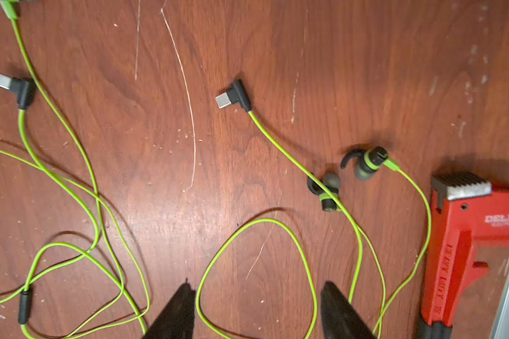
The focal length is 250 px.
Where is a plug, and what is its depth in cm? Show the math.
Location: (235, 94)
Endpoints: (218, 106), (246, 94)
Size in the image = √((246 − 218)² + (106 − 94)²) = 30 px
Actual size ≈ 2.0 cm
Distance from the camera = focal length × actual size ÷ size in the image = 250 × 2.0 ÷ 30 = 16.7 cm
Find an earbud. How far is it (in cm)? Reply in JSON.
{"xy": [331, 180], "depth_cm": 17.7}
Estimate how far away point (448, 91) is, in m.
0.167
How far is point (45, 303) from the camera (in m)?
0.220
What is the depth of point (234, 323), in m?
0.221
